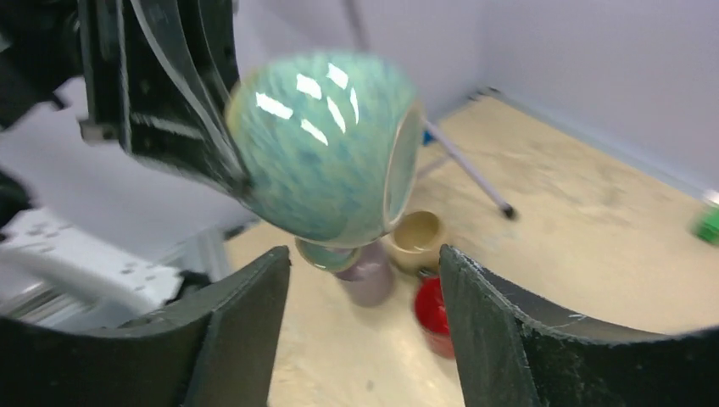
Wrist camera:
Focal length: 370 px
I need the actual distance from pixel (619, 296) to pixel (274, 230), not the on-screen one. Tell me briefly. Close to 61.0 cm.
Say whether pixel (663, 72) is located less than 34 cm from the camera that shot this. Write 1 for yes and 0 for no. 0
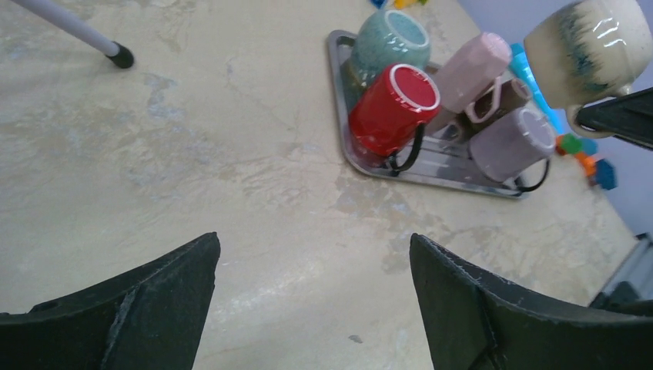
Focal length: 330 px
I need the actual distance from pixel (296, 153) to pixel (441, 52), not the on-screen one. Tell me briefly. Close to 44.1 cm.
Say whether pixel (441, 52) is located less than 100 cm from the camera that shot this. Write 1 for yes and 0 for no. 1
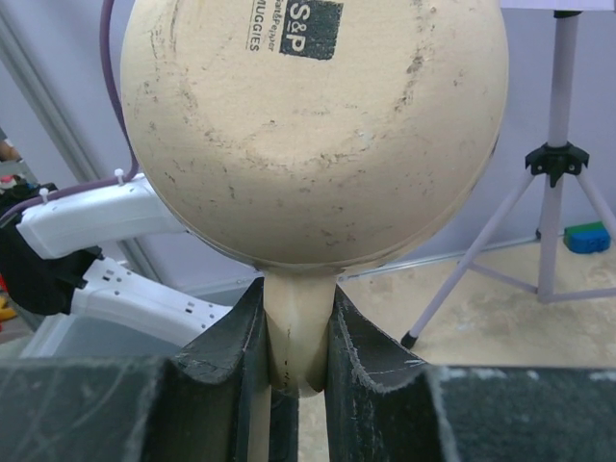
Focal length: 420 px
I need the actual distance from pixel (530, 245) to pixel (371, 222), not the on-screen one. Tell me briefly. Close to 75.5 cm.
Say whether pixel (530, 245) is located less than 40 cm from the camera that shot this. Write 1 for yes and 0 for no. 0
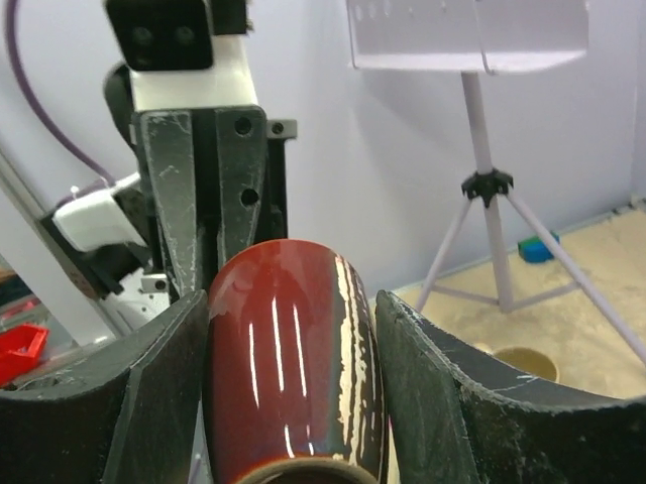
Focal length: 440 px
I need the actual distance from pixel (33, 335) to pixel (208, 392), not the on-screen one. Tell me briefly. Close to 131.6 cm.
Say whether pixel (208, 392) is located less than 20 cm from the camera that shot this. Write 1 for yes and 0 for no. 1
